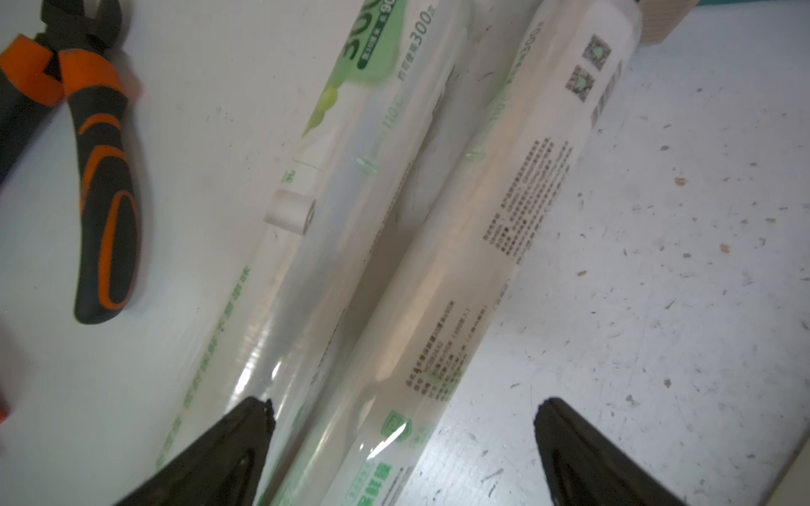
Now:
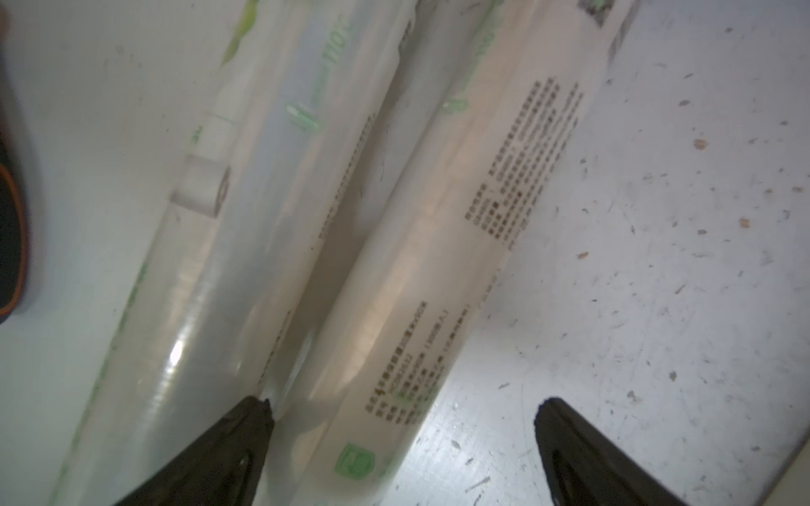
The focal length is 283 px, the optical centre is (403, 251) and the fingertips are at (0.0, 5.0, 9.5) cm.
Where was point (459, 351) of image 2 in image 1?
[478, 343]
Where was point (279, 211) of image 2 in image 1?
[343, 231]
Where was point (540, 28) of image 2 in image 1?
[538, 103]
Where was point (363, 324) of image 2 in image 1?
[405, 317]
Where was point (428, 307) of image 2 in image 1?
[455, 305]
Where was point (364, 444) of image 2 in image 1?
[404, 412]
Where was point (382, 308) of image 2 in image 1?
[419, 305]
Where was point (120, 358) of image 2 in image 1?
[226, 337]
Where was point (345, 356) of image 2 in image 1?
[390, 342]
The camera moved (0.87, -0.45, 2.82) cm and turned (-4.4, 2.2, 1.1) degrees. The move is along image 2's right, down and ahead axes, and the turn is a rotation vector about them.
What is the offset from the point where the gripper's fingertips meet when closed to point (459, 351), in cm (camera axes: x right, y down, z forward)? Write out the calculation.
Match in image 1: (478, 343)
Lens distortion: small
With the camera's turn undone = (478, 343) rotated by (4.4, -2.2, -1.1) degrees = (467, 317)
Shift in y = 317 - 351 = -34 px
Pixels from centre = 317 - 251 = 66 px
Depth = (focal length · move down - pixels from centre · move ahead) / shift = (283 · (-0.45) - 66 · 2.82) / (-34) = (-127.35 - 186.12) / (-34) = -313.47 / (-34) = 9.2 cm
Right of the camera ≈ 1.8 cm
Down from the camera ≈ 3.0 cm
Offset = (right, down, depth) - fingertips = (1.8, 3.0, 9.2) - (0.0, 5.0, 9.5) = (1.8, -2.0, -0.3) cm
Is that point where the fingertips would close? no
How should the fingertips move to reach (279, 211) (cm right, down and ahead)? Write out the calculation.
Match in image 1: (343, 231)
Lens distortion: small
With the camera's turn undone = (343, 231) rotated by (4.4, -2.2, -1.1) degrees = (330, 210)
Shift in x = 330 - 279 = 51 px
Pixels from centre = 330 - 403 = -73 px
Depth = (focal length · move right - pixels from centre · move ahead) / shift = (283 · 0.87 - (-73) · 2.82) / 51 = (246.21 - (-205.86)) / 51 = 452.07 / 51 = 8.9 cm
Right of the camera = (x - centre x) · depth / focal length = (279 - 403) · 8.9 / 283 = -3.9 cm
Down from the camera = (y - centre y) · depth / focal length = (211 - 251) · 8.9 / 283 = -1.3 cm
Offset = (right, down, depth) - fingertips = (-3.9, -1.3, 8.9) - (0.0, 5.0, 9.5) = (-3.9, -6.3, -0.6) cm
Is that point where the fingertips would close? no
